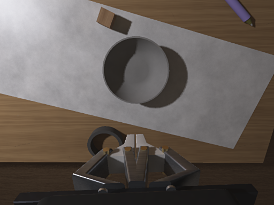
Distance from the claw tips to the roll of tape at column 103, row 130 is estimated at 272 millimetres.
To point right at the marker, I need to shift 217 millimetres to the right and 145 millimetres up.
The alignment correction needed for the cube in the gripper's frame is 53 millimetres to the left and 129 millimetres up.
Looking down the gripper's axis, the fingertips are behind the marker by 241 millimetres.
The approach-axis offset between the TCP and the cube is 233 millimetres.
